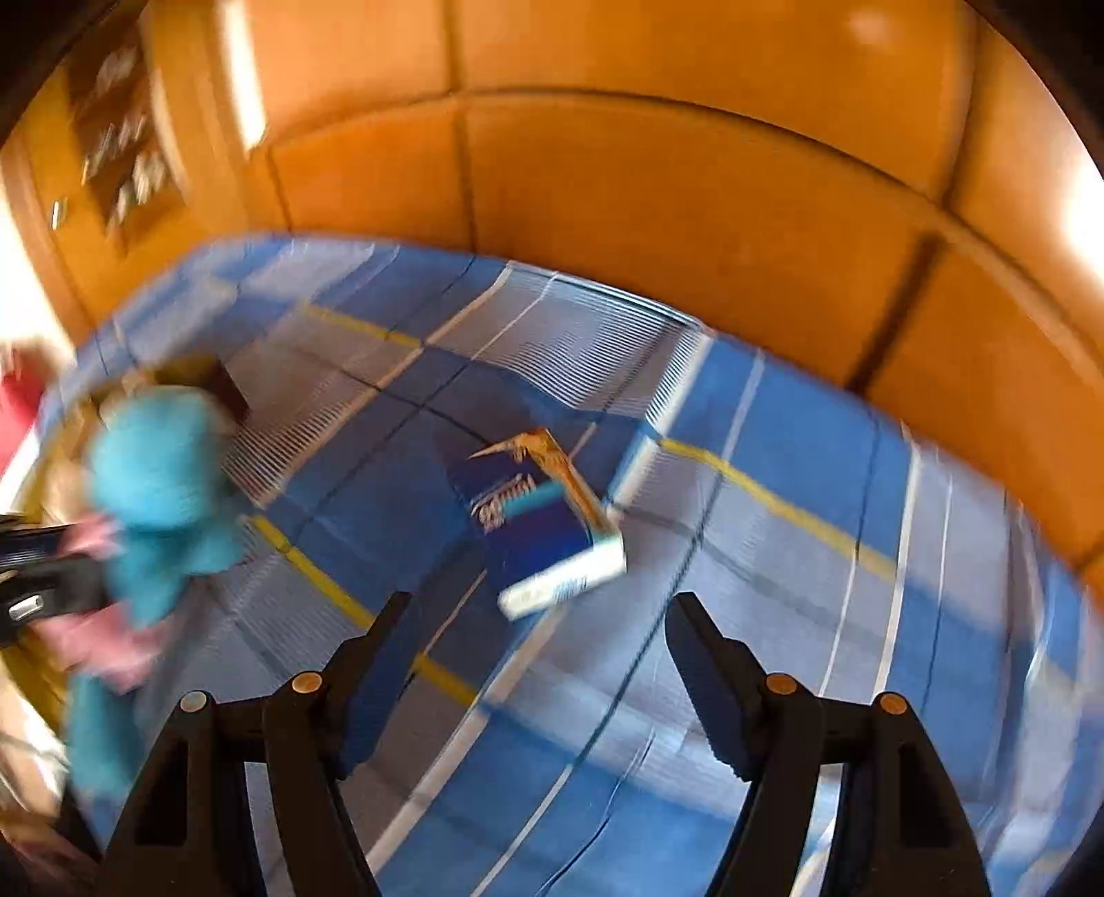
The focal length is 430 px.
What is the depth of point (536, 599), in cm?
16.2
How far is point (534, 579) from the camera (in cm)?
15.2
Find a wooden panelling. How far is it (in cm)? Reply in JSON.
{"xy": [377, 172], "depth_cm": 34.5}
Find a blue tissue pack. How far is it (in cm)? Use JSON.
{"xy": [553, 543], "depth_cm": 15.7}
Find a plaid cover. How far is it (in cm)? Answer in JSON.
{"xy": [868, 565], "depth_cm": 17.7}
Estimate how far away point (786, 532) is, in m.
0.189
